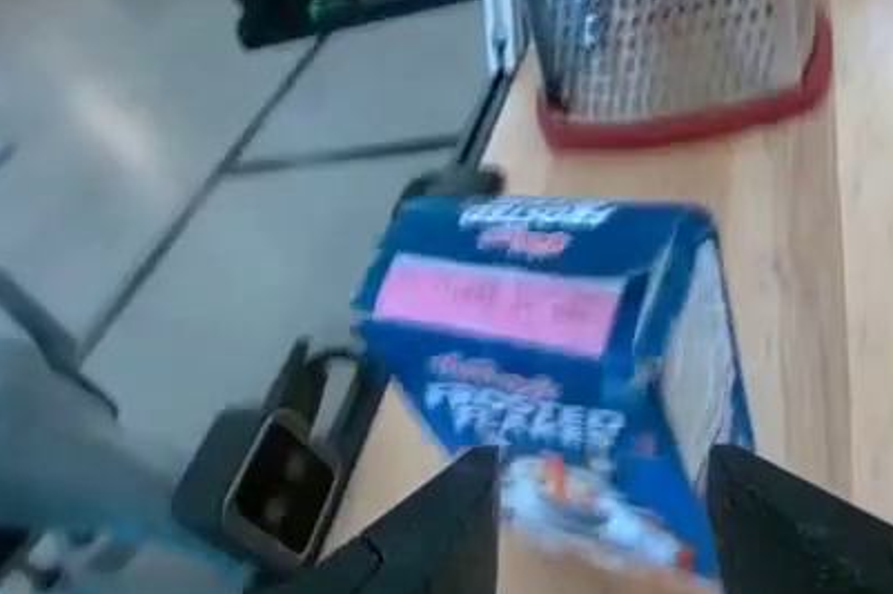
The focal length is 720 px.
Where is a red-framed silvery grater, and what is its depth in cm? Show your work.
Location: (673, 36)
Endpoints: (535, 47), (829, 47)
Span in pixels = 829 - 535 = 294 px
Real span ≈ 14.7 cm
Depth = focal length · real span / span in pixels = 720 · 14.7 / 294 = 36.0 cm
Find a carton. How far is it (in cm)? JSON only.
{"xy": [562, 359], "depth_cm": 13.1}
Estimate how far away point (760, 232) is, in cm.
30.3
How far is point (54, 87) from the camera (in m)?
3.270
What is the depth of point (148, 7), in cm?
358.0
